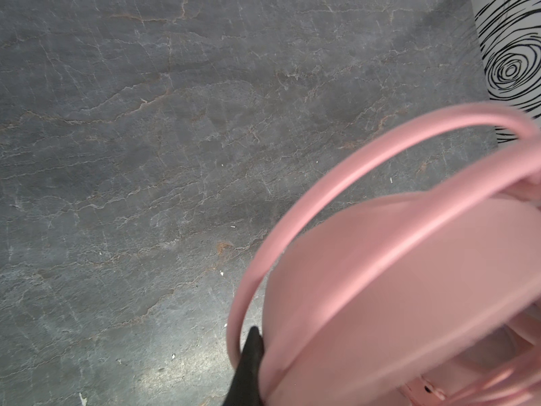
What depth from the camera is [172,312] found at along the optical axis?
24.3 cm

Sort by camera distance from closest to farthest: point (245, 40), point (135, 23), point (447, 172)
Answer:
1. point (135, 23)
2. point (245, 40)
3. point (447, 172)

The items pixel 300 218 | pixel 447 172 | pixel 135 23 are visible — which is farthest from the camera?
pixel 447 172

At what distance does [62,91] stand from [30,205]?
10.9 cm

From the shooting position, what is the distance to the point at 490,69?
55.7 centimetres

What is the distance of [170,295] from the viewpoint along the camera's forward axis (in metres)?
0.244

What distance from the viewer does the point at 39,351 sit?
200 millimetres

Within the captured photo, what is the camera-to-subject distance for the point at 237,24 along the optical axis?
12.00 inches

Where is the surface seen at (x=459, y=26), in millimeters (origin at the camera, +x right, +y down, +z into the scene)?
(405, -354, 497)

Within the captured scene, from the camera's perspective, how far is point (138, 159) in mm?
245

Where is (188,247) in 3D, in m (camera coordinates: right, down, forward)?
(-0.093, 0.047, 0.255)

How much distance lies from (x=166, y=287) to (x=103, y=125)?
0.570 ft

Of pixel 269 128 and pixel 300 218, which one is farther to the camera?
pixel 269 128

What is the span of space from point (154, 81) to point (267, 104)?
0.138 meters

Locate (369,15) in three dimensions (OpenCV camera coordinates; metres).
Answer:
(0.170, -0.303, 0.398)

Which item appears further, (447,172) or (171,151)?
(447,172)

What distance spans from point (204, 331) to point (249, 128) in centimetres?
23.6

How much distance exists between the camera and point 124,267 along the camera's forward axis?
231 mm

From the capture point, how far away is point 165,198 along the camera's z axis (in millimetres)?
251

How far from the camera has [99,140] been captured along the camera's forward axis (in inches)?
9.21

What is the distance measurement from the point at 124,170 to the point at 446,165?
1.745 ft

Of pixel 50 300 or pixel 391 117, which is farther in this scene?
pixel 391 117

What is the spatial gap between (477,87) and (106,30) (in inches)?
26.83
